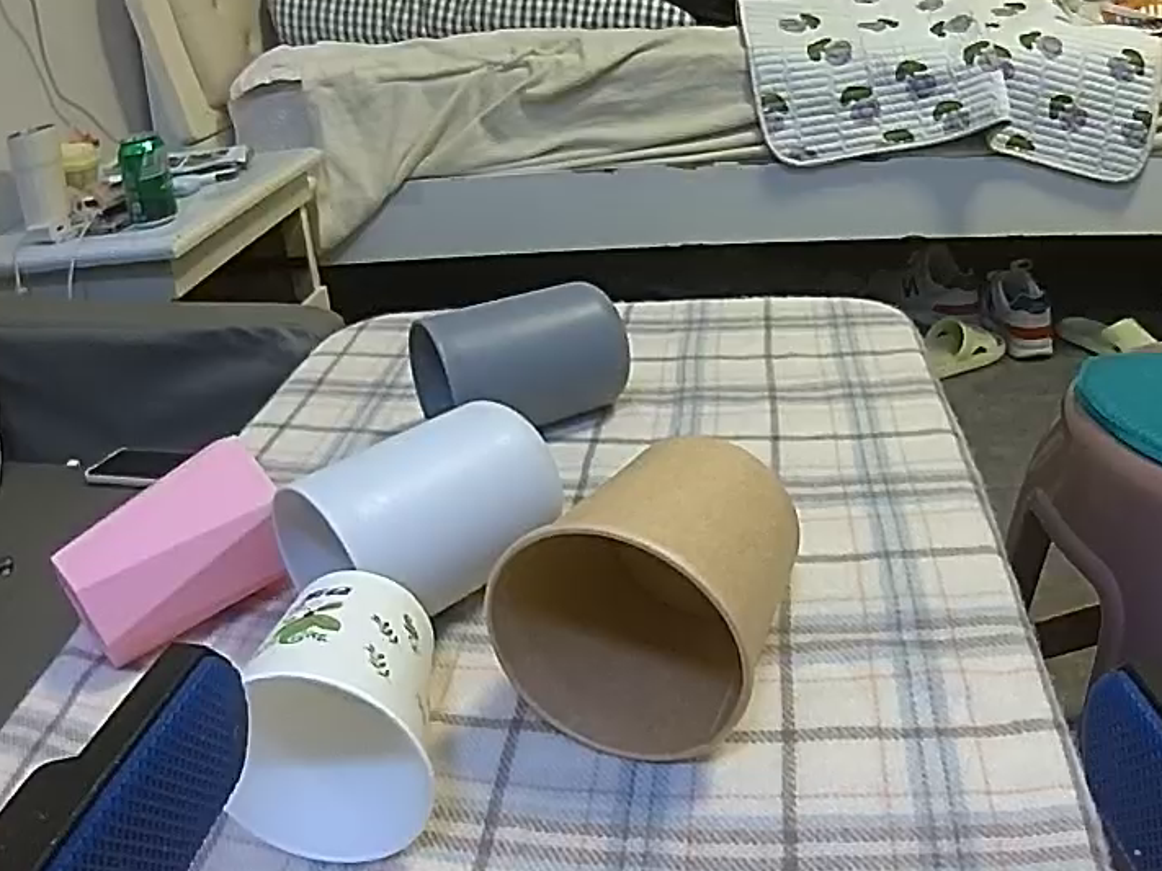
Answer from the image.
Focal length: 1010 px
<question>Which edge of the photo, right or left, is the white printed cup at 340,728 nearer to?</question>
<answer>Left.</answer>
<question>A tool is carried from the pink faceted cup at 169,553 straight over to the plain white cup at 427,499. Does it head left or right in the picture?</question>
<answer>Right.</answer>
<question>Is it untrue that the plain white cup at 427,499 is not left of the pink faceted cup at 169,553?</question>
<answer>No.</answer>
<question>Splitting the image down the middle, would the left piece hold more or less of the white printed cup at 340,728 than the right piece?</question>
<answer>More.</answer>
